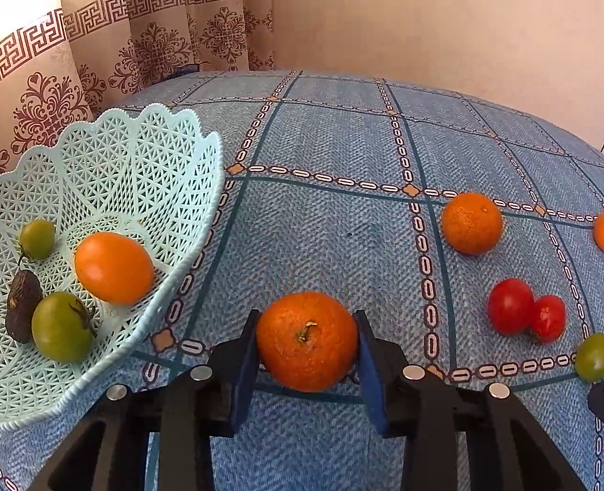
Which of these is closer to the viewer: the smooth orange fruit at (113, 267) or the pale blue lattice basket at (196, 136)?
smooth orange fruit
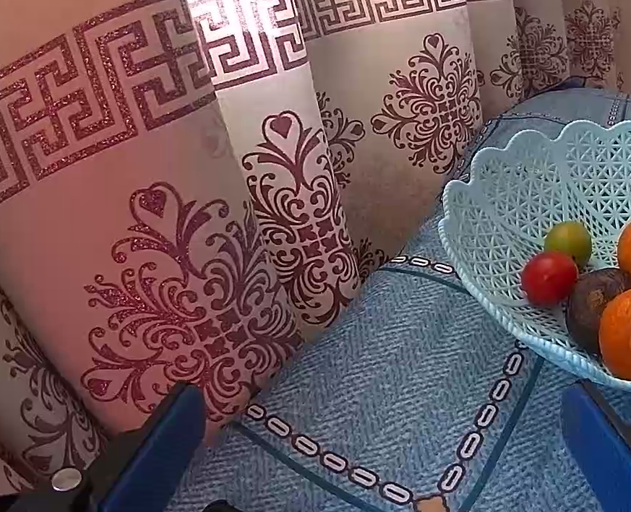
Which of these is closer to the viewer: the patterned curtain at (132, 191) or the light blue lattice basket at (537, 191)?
patterned curtain
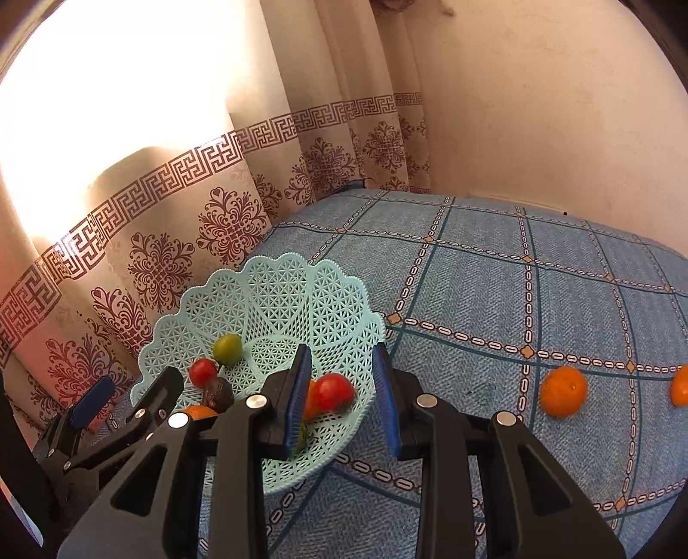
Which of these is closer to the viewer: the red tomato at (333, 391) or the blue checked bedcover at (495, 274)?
red tomato
